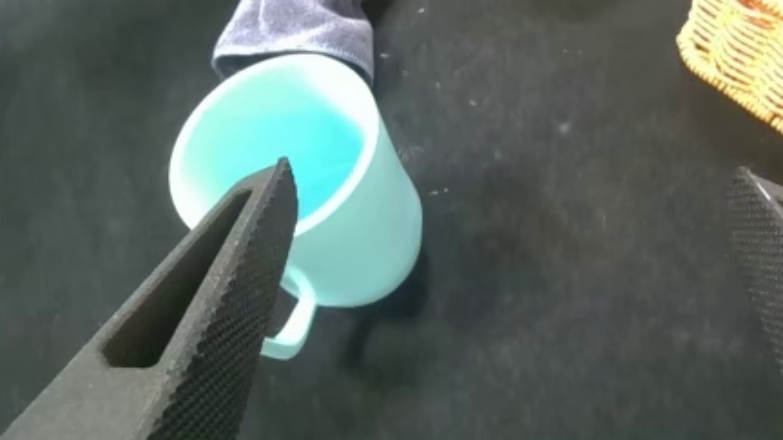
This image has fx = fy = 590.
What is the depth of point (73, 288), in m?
0.32
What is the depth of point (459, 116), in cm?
31.6
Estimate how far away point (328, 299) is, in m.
0.25
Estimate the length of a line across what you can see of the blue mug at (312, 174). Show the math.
True span ≈ 10.8 cm
Opposite edges: (202, 102), (420, 246)
Apparent span = √((420 − 202)² + (246 − 102)²) = 261 px
